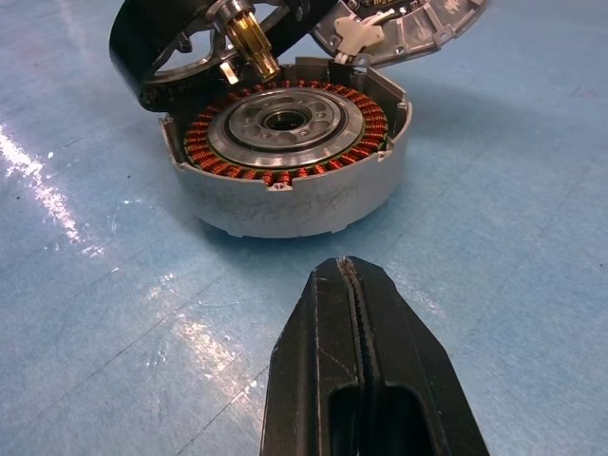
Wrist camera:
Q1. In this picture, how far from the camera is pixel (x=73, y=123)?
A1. 226 millimeters

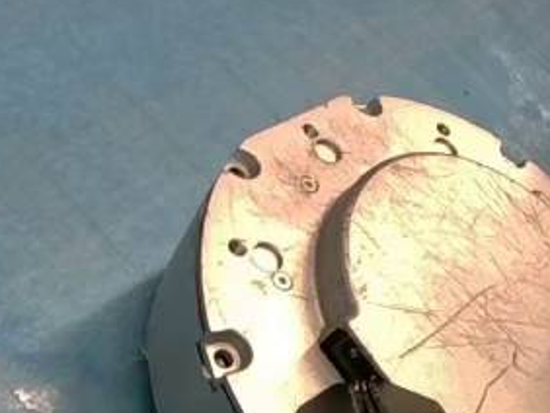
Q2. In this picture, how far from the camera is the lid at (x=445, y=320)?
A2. 115 millimeters

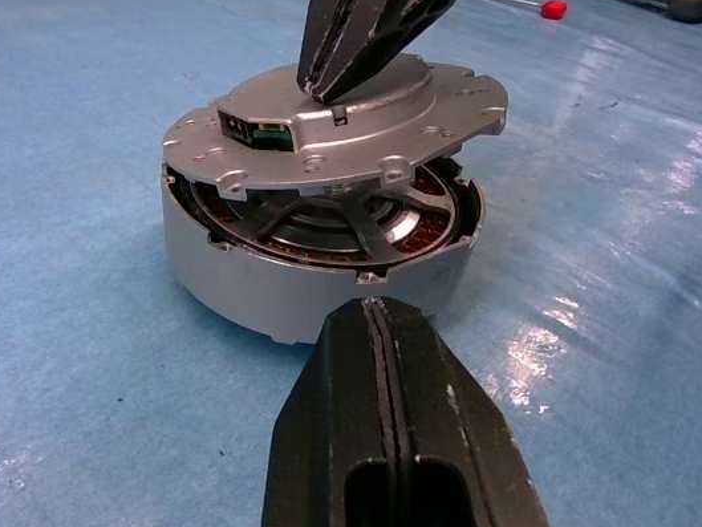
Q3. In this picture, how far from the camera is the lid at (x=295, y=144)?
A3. 121 millimeters

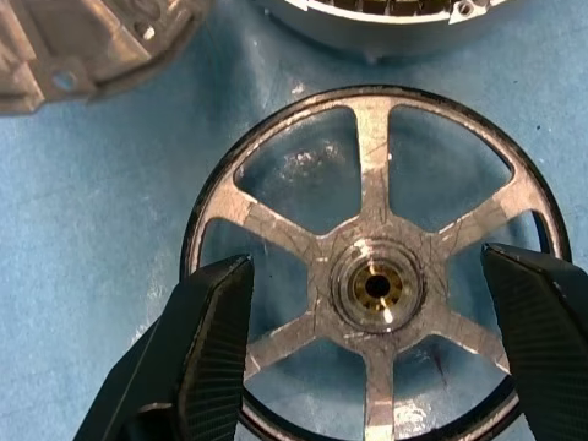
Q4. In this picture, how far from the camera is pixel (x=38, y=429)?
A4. 139 millimeters

